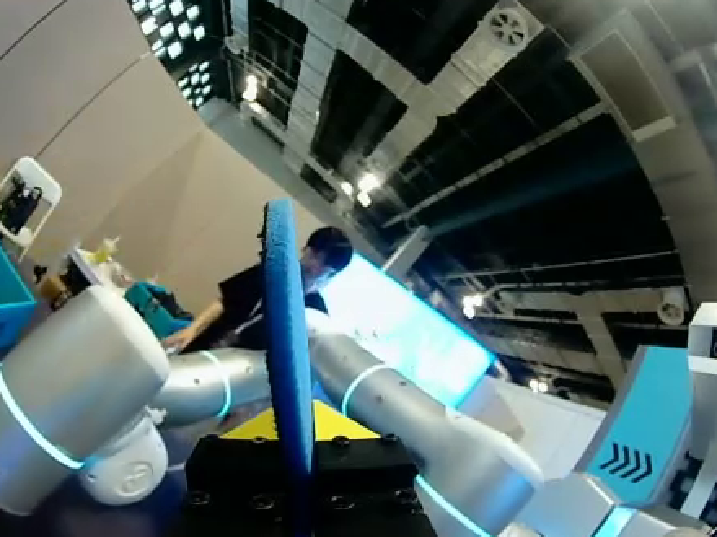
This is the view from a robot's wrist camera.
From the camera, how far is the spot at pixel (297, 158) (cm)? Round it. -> It's roughly 866 cm from the lens.
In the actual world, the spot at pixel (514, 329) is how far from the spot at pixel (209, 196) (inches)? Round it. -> Around 318 in.
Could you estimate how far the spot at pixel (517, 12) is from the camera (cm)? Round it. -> Depth: 300 cm.
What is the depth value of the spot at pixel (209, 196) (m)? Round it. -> Its depth is about 2.27 m.
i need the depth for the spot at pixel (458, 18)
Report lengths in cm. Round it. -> The camera is 354 cm from the spot at pixel (458, 18).
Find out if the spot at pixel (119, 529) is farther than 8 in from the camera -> yes
